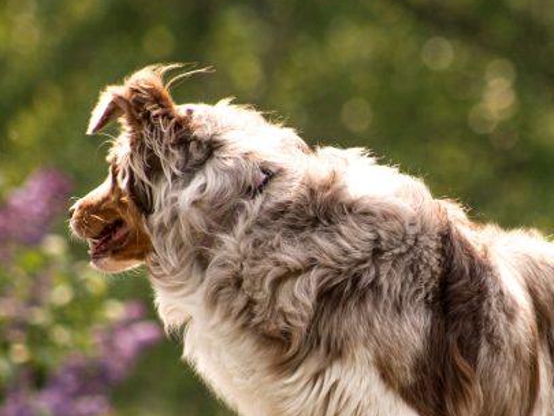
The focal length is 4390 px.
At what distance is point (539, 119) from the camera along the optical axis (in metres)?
47.7

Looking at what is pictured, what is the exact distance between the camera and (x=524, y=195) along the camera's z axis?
45929mm

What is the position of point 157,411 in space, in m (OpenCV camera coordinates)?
(-1.40, 2.39, 51.58)

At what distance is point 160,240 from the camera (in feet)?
42.6

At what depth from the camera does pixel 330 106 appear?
4772 centimetres

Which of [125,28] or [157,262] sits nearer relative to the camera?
[157,262]

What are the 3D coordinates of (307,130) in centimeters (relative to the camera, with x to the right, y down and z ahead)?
(32, -82, 4666)

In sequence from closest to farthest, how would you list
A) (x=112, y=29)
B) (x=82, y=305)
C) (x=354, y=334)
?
1. (x=354, y=334)
2. (x=82, y=305)
3. (x=112, y=29)

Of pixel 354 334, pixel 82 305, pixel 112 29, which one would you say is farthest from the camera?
pixel 112 29

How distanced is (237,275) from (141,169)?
1.83ft

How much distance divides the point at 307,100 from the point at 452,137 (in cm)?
178

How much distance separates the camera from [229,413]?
49.8 meters

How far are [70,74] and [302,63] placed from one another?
3.92 metres

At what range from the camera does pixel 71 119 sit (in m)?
43.5

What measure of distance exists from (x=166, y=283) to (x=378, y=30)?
35096mm

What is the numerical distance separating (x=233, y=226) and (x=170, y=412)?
1481 inches

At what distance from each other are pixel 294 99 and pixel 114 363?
23404 millimetres

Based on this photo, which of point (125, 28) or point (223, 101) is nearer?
point (223, 101)

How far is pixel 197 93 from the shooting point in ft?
141

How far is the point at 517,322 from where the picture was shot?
1308 cm

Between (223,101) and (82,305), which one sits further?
(82,305)

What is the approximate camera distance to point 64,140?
42.1 meters

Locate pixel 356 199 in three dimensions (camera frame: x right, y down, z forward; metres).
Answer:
(0.23, -0.03, 12.83)
